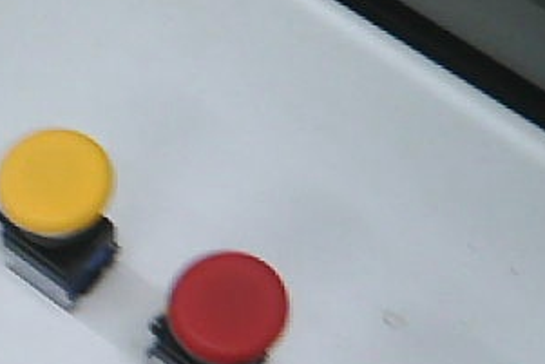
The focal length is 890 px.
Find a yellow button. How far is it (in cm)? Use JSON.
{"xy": [55, 180], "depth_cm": 28.3}
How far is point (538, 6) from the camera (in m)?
0.35
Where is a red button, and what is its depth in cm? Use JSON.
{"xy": [227, 301], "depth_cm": 27.4}
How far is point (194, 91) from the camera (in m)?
0.39
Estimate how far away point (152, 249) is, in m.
0.36
